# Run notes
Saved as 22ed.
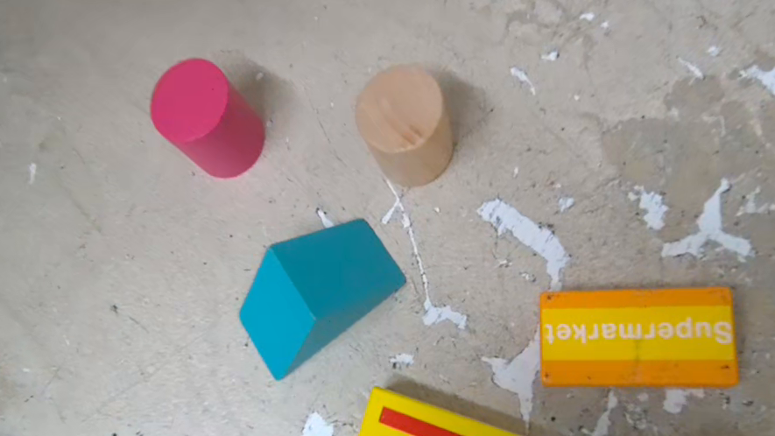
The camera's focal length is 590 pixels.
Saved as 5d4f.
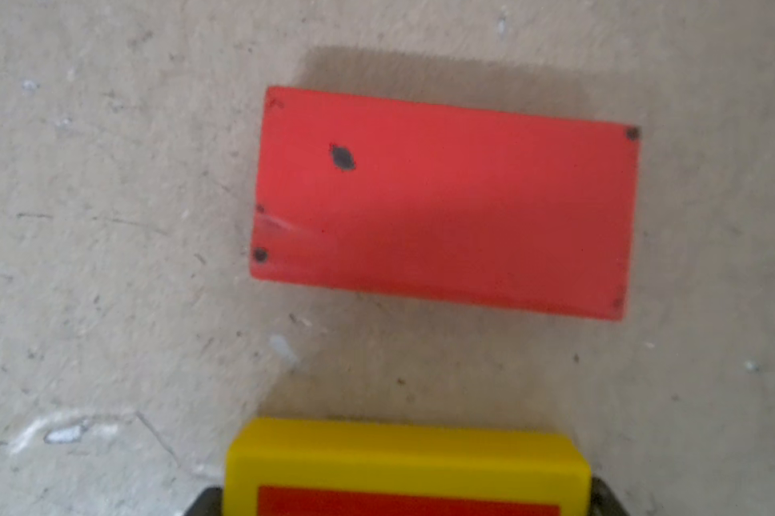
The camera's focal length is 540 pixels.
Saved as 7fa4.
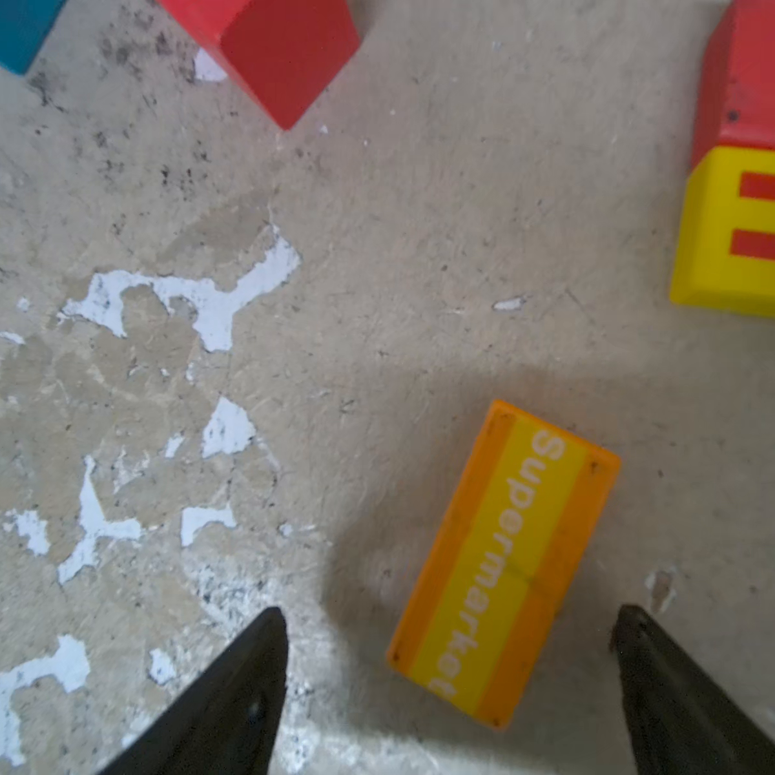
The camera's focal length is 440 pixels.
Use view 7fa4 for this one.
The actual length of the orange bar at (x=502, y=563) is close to 58 millimetres.
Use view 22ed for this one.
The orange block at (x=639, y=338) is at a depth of 184 millimetres.
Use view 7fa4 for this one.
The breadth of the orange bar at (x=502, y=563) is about 29 millimetres.
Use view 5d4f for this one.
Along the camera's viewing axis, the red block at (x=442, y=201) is 84 millimetres out.
